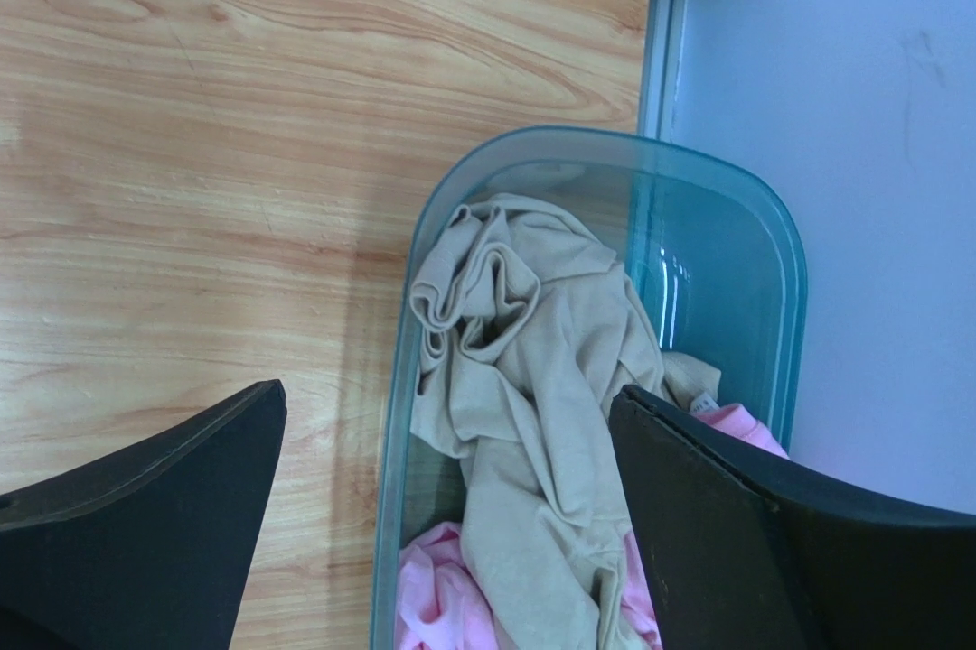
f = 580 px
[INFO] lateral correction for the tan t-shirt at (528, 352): right
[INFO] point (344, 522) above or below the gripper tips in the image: below
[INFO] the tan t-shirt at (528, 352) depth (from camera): 0.306 metres
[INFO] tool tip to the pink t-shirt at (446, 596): 0.193 metres
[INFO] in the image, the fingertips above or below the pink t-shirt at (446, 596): above
